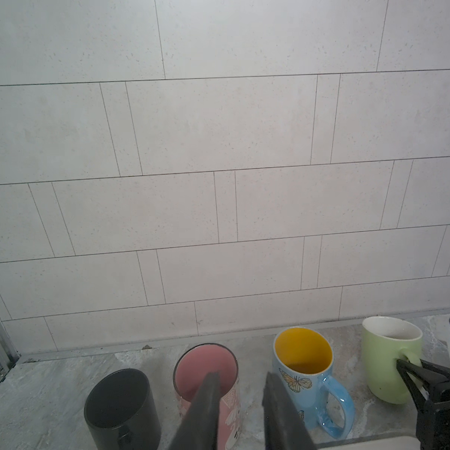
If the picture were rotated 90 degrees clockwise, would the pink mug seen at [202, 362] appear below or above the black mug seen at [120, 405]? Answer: Below
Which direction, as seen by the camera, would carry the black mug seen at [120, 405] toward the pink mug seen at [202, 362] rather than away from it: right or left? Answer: Right
